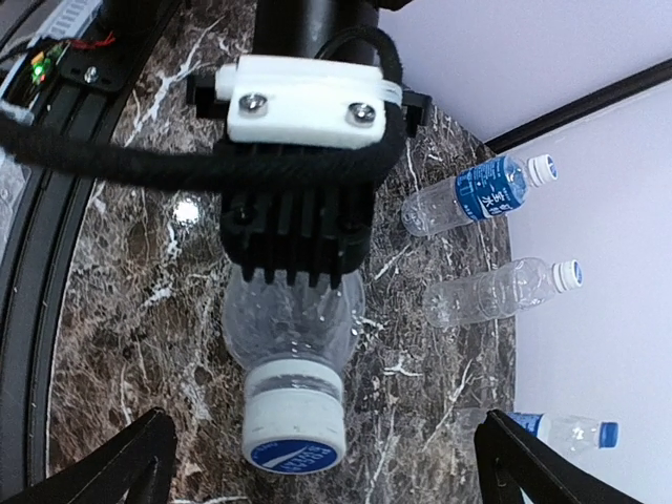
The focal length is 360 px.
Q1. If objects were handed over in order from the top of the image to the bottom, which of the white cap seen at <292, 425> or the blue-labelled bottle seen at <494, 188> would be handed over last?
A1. the white cap

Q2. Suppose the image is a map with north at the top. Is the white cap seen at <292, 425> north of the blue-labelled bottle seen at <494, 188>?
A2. no

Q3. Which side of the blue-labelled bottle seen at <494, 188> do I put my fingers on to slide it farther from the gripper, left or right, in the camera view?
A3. left

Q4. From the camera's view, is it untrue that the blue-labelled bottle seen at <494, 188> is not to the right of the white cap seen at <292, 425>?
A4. yes

